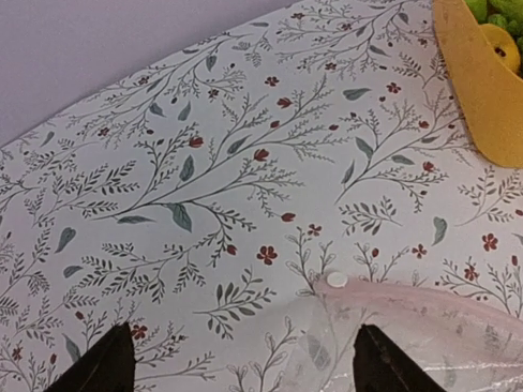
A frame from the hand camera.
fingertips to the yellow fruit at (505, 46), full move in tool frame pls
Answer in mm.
right: 277 mm, then up: 64 mm, then forward: 267 mm
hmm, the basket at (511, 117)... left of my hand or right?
right
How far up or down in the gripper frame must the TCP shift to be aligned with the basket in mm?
up: 12 mm
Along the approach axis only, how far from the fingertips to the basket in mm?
~180 mm
